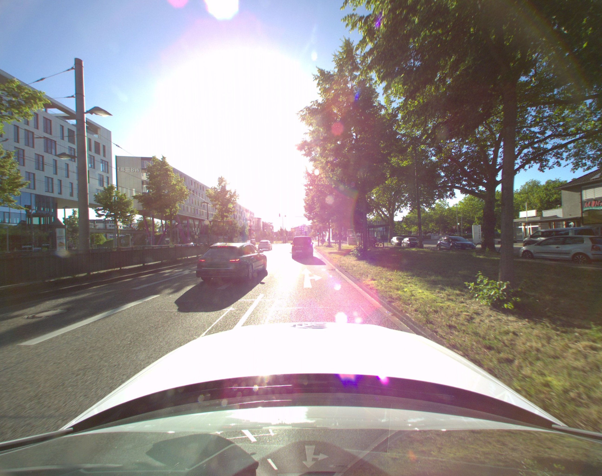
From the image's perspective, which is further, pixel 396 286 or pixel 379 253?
pixel 379 253

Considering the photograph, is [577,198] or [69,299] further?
[577,198]

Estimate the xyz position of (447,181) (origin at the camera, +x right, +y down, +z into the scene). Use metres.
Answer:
(12.38, -4.76, 19.57)

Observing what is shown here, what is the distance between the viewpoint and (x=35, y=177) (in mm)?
38077

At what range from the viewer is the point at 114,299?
6.27 metres

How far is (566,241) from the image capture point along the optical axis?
37.2 feet

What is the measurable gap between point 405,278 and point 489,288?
2996 mm

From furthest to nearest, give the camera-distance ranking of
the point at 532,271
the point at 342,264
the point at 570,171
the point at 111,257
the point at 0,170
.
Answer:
the point at 570,171, the point at 0,170, the point at 342,264, the point at 111,257, the point at 532,271

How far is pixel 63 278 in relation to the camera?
7.40m

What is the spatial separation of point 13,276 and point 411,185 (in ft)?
93.0

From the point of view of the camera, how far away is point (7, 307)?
5485 millimetres

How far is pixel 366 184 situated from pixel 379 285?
8301 millimetres

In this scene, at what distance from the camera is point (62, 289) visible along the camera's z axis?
693 cm

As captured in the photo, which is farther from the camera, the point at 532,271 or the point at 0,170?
the point at 0,170

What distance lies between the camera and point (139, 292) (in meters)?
7.08

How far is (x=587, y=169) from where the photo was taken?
17102 millimetres

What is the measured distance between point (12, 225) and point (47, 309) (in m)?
48.9

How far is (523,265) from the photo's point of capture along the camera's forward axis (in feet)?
28.6

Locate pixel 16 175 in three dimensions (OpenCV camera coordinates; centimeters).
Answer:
(-1866, -391, 1455)

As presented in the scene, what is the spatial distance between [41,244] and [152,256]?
1797 inches

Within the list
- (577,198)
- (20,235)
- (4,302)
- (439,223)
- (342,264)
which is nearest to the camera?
(4,302)

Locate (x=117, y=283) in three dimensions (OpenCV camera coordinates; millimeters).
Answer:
(-7215, 1767, 8673)

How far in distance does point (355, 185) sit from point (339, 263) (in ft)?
15.9
